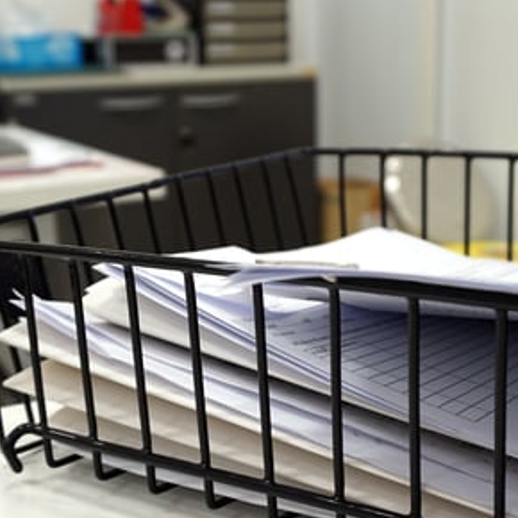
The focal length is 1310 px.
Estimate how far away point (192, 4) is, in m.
3.635
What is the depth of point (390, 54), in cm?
384.0
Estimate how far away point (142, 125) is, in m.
3.492
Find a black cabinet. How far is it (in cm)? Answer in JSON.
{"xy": [186, 143], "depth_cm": 356.9}
